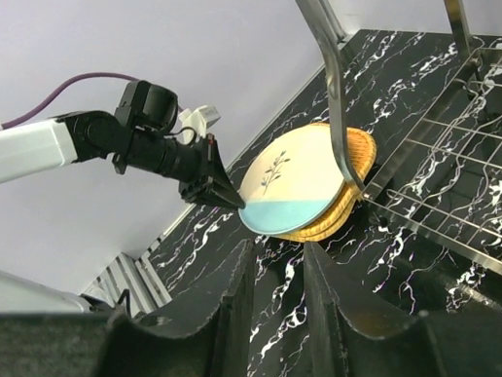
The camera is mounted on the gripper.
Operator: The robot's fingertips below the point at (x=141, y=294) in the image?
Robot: no
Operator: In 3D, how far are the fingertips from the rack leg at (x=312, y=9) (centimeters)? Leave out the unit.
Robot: 28.3
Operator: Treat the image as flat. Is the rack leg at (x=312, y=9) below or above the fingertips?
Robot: above
